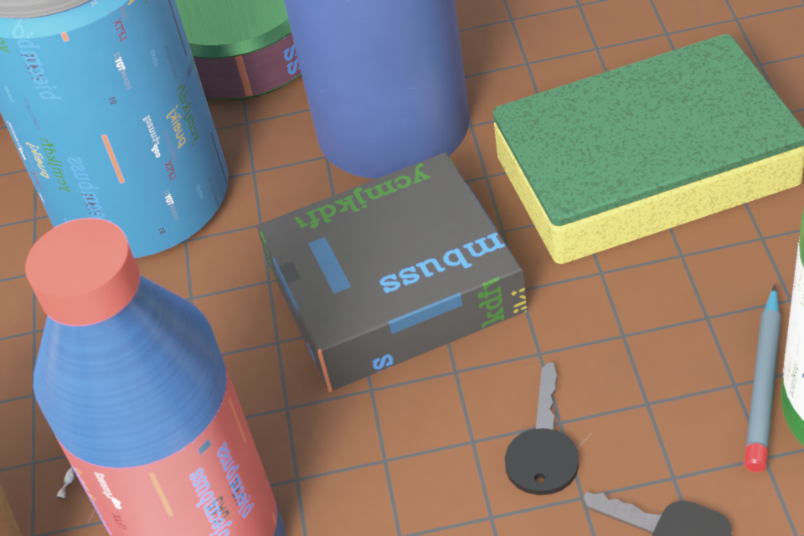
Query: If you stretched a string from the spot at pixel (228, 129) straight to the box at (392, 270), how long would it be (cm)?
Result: 15.0
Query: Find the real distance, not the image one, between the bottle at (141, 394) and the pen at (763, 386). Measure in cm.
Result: 24.1
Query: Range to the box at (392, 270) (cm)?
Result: 57.3
